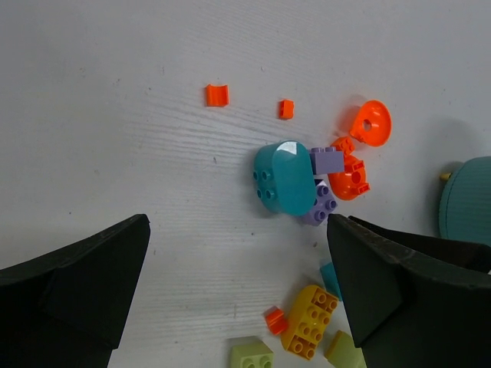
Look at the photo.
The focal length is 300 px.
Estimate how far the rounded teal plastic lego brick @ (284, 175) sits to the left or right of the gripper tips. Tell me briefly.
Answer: Estimate: 3.6 centimetres to the right.
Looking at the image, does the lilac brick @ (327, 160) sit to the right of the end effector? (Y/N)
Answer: Y
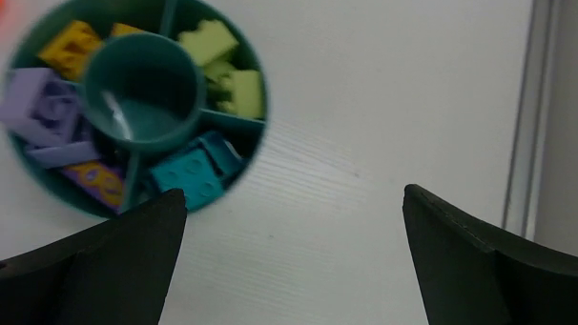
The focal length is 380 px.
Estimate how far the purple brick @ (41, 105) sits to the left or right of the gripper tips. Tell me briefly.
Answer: Estimate: 13.4 centimetres to the left.
